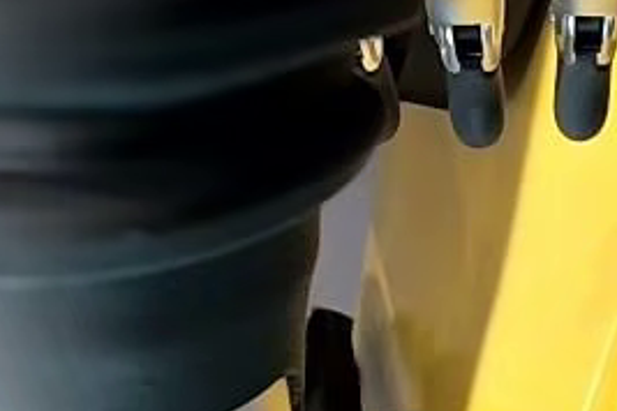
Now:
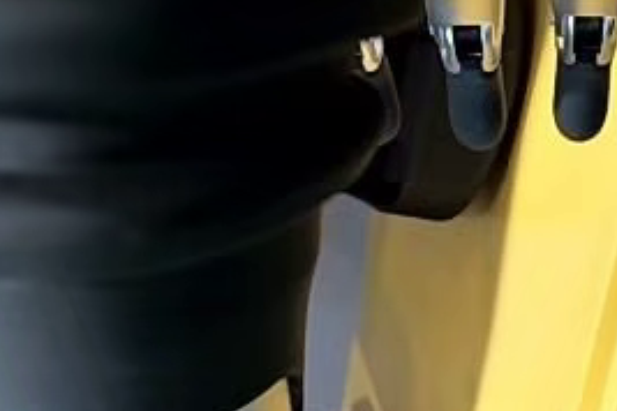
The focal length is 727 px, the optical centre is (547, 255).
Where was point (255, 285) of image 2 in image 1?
on the gripper
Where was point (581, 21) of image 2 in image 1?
on the gripper
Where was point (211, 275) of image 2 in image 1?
on the gripper
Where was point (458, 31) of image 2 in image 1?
on the gripper
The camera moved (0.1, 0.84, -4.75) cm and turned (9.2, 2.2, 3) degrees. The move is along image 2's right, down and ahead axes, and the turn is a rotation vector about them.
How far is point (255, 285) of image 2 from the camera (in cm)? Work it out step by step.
Match in image 1: it moves with the camera, so can't triangulate
Depth ≈ 6.5 cm
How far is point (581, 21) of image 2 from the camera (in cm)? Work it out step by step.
Match in image 1: it moves with the camera, so can't triangulate
Depth ≈ 14.4 cm
